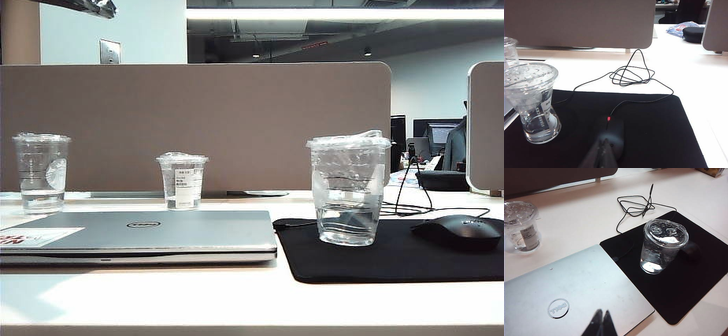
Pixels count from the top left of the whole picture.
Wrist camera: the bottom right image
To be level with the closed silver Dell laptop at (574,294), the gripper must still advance 18.8 centimeters.
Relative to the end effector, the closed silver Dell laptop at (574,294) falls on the left.
